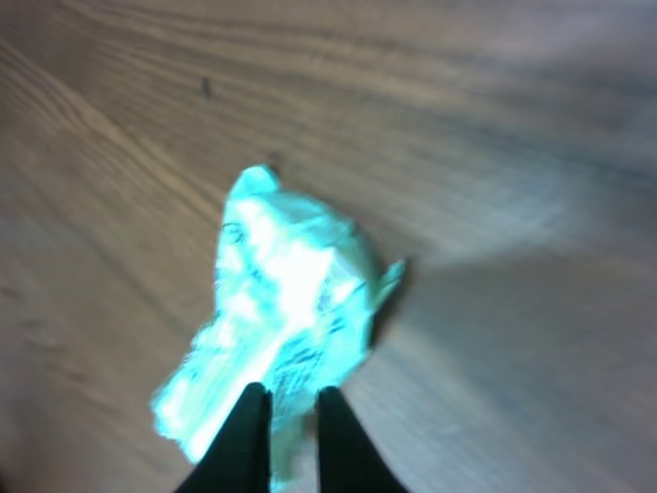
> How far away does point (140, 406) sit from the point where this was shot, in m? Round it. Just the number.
0.25
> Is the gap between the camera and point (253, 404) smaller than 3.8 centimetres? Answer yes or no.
No.
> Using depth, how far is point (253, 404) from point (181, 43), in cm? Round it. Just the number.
17
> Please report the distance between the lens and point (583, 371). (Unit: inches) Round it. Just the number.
5
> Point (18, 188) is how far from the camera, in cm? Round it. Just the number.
29
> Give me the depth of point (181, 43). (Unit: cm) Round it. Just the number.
20
